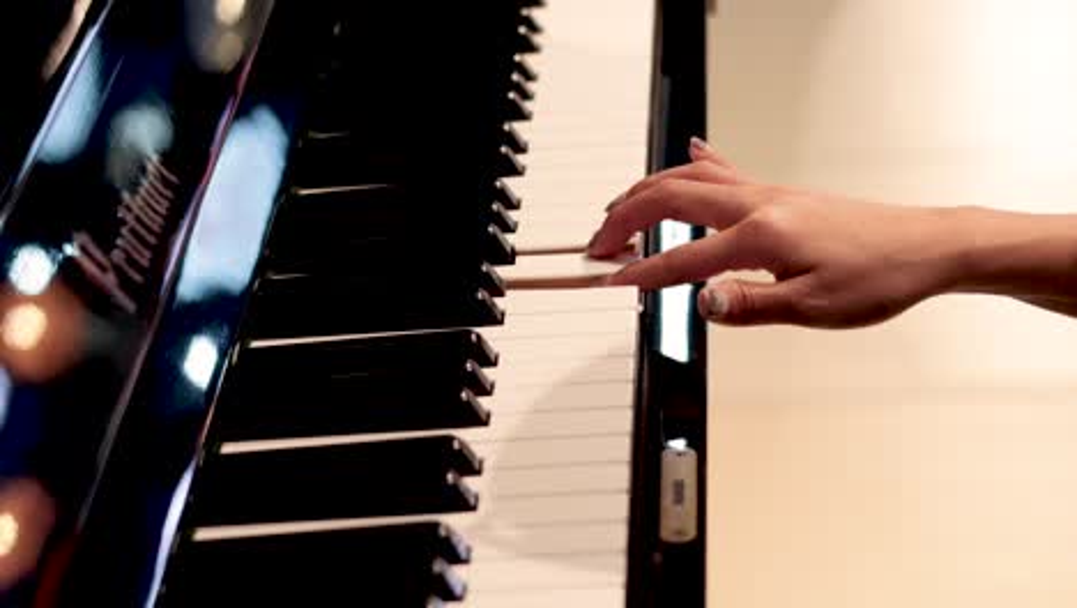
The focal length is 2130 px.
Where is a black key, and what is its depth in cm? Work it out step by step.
Location: (334, 482)
Edge pixels: (192, 494), (479, 470)
Apparent span = sqrt((479 - 192)^2 + (494 - 470)^2) = 288 px
Physical span ≈ 9.3 cm
Distance from the camera = focal length * physical span / apparent span = 2130 * 9.3 / 288 = 68.8 cm
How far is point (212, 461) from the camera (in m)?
0.693
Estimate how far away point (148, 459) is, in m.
0.673
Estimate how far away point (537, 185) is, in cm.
85.5
